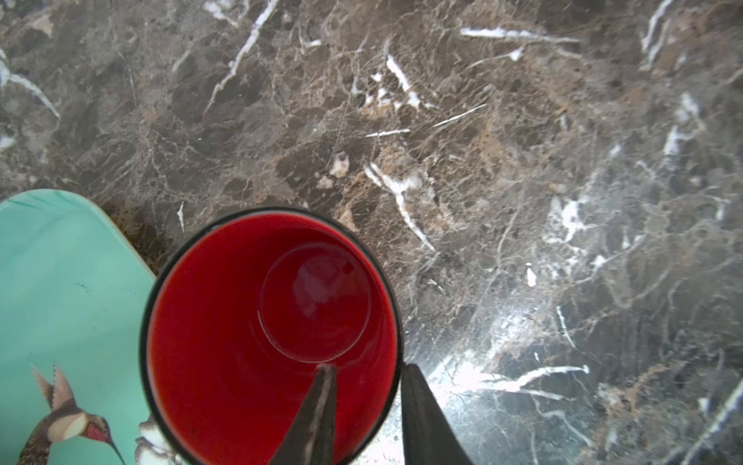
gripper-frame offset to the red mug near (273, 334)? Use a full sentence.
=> Shift 5.6 cm to the left, 3.3 cm down and 5.1 cm forward.
